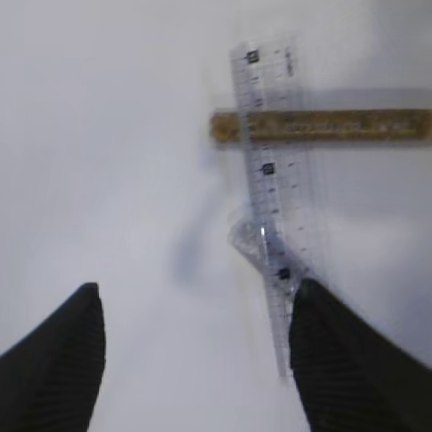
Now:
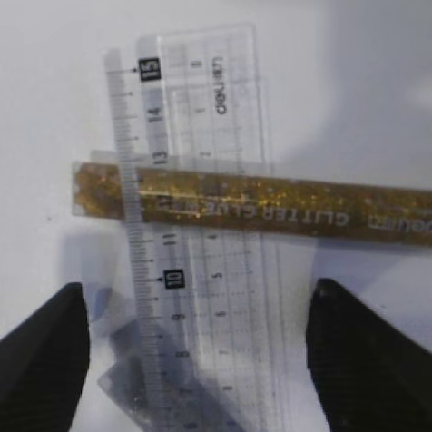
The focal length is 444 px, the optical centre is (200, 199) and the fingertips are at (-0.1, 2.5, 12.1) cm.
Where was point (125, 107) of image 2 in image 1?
[241, 78]
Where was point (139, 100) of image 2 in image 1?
[247, 73]
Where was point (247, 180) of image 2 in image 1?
[306, 112]
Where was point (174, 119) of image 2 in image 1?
[266, 81]
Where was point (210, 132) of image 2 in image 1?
[284, 86]
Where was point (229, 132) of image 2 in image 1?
[294, 85]
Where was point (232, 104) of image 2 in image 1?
[296, 70]
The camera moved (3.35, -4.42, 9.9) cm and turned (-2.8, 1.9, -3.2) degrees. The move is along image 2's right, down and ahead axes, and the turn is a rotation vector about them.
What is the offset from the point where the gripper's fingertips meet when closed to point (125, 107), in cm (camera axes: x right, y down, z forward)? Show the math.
Match in image 1: (241, 78)
Lens distortion: small
Corrected for the turn = (241, 78) rotated by (2.8, -1.9, 3.2) degrees = (234, 57)
Parallax in x = 234 - 125 = 109 px
Pixels from centre = 234 - 200 = 34 px
Depth = (focal length * move right - pixels from centre * move ahead) / parallax = (444 * 3.35 - 34 * 9.9) / 109 = (1487.4 - 336.6) / 109 = 1150.8 / 109 = 10.6 cm
Right of the camera = (x - centre x) * depth / focal length = (125 - 200) * 10.6 / 444 = -1.8 cm
Down from the camera = (y - centre y) * depth / focal length = (107 - 199) * 10.6 / 444 = -2.2 cm
Offset = (right, down, depth) - fingertips = (-1.8, -2.2, 10.6) - (-0.1, 2.5, 12.1) = (-1.7, -4.7, -1.5) cm
Would closing now pinch that exact spot? no
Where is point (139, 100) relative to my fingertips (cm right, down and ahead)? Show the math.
Match in image 1: (247, 73)
Lens distortion: small
Corrected for the turn = (247, 73) rotated by (2.8, -1.9, 3.2) degrees = (240, 52)
Parallax in x = 240 - 139 = 101 px
Pixels from centre = 240 - 200 = 40 px
Depth = (focal length * move right - pixels from centre * move ahead) / parallax = (444 * 3.35 - 40 * 9.9) / 101 = (1487.4 - 396) / 101 = 1091.4 / 101 = 10.8 cm
Right of the camera = (x - centre x) * depth / focal length = (139 - 200) * 10.8 / 444 = -1.5 cm
Down from the camera = (y - centre y) * depth / focal length = (100 - 199) * 10.8 / 444 = -2.4 cm
Offset = (right, down, depth) - fingertips = (-1.5, -2.4, 10.8) - (-0.1, 2.5, 12.1) = (-1.4, -4.9, -1.3) cm
Would closing now pinch that exact spot? no
